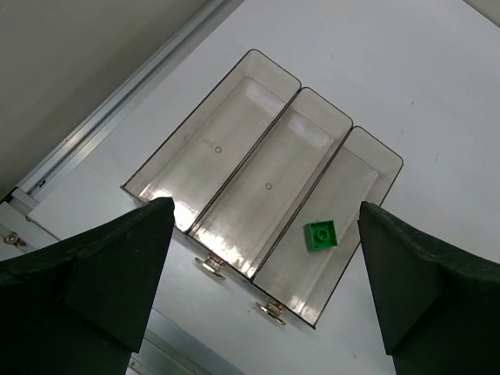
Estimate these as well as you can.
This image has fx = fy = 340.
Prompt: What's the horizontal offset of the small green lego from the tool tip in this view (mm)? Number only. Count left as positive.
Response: -56

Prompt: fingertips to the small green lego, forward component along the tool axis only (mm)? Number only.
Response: 124

